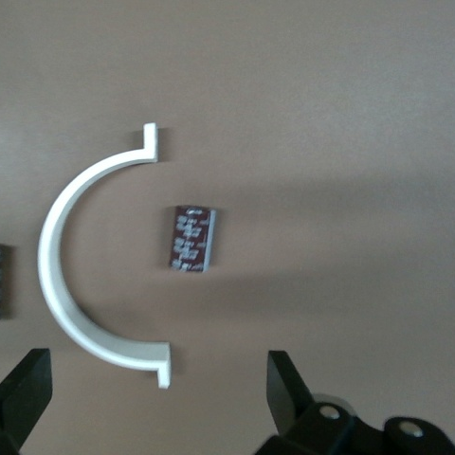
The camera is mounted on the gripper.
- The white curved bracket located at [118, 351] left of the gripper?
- Yes.
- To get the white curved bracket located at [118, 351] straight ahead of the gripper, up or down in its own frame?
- Down.
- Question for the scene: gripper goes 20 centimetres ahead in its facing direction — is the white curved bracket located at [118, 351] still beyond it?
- No.
